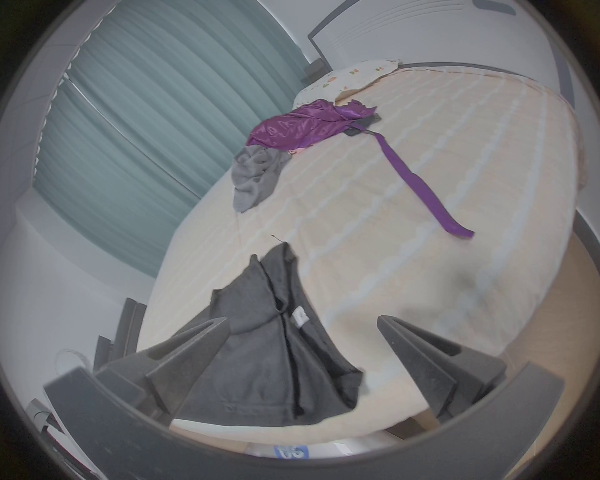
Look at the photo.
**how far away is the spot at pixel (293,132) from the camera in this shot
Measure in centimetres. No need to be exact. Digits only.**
43

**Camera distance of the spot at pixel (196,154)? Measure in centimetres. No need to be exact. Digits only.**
129

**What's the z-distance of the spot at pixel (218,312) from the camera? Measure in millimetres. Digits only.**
256

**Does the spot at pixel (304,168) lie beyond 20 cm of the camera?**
Yes

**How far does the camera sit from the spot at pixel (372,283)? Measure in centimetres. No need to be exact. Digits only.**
16

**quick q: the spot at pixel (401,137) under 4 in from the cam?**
No

